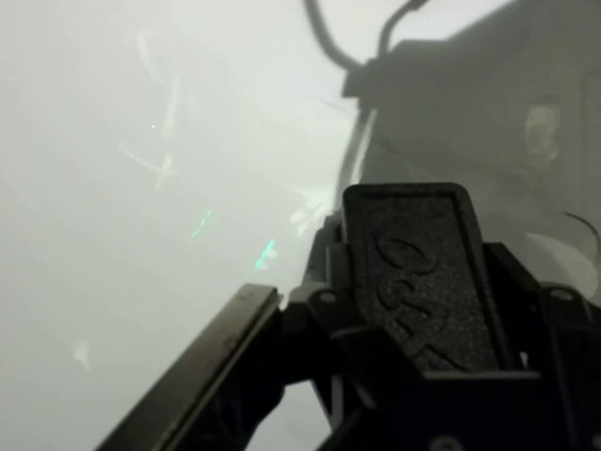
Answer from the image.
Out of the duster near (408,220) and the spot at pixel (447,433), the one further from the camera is the duster near (408,220).
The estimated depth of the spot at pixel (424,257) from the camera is 150 mm.
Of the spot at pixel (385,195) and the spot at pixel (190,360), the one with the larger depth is the spot at pixel (385,195).
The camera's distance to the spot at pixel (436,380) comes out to 93 mm.
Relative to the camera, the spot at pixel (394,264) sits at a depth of 149 mm.
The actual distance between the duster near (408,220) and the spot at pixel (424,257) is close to 16 mm.
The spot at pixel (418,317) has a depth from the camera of 137 mm.
